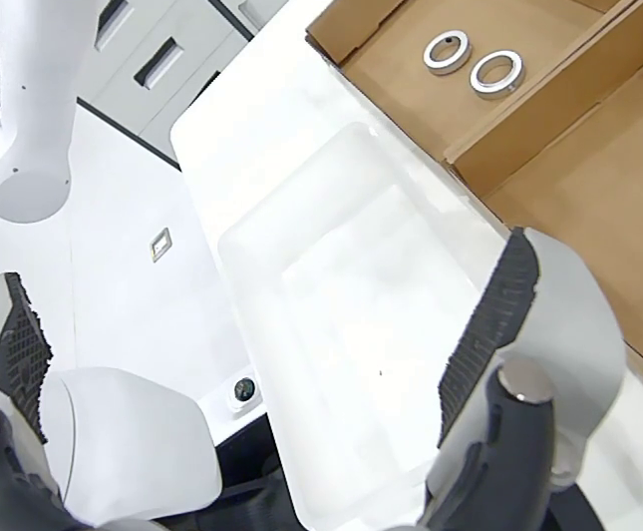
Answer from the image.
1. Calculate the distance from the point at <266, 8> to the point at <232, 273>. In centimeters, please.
78.2
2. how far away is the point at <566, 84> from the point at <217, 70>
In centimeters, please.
91.0
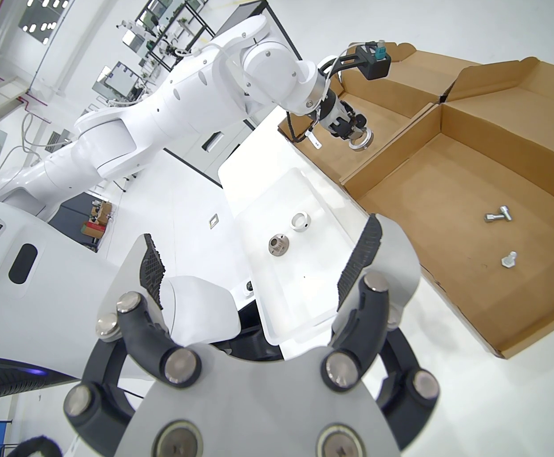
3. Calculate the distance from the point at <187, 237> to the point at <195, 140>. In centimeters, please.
176.1
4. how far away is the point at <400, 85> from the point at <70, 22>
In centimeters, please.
721.0
